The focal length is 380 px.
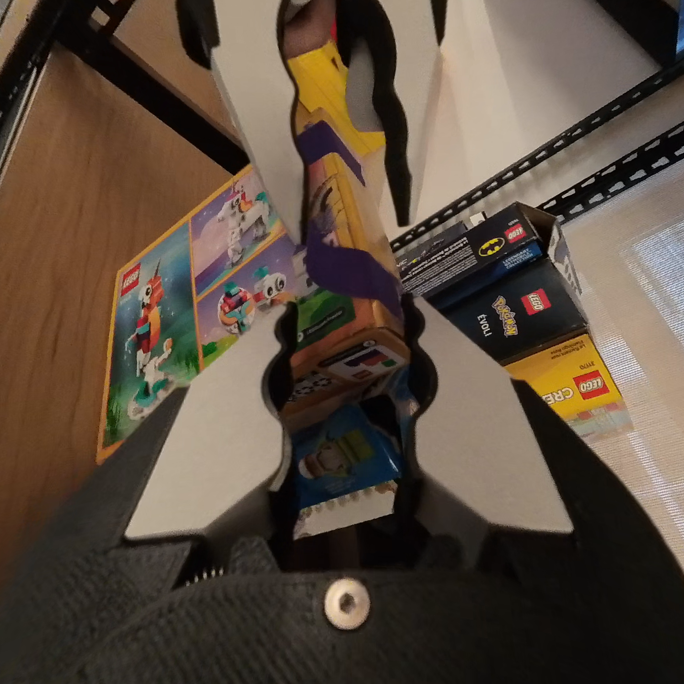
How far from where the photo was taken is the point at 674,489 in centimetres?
48.0

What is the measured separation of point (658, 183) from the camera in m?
0.552

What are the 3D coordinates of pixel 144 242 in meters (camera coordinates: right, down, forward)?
(-0.164, -0.083, 0.325)

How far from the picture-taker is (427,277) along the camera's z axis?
15.30 inches

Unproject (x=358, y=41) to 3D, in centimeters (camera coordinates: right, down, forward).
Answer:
(0.7, -12.3, 15.5)

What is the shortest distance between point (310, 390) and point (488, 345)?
0.236m

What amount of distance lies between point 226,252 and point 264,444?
16.3cm

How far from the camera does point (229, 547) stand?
67 millimetres

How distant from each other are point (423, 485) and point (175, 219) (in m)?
0.369

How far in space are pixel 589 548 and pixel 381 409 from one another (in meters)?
0.122

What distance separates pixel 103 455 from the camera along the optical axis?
0.225m

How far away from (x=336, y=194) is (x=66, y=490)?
210mm

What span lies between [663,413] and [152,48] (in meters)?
0.791

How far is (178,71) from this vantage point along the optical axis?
0.481 m

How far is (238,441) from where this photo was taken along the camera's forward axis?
0.079m

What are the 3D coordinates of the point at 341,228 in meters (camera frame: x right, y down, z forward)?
(0.000, -0.052, 0.174)

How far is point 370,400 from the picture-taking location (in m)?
0.180

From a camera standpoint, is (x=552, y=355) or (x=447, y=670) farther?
(x=552, y=355)

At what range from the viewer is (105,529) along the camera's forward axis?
65mm
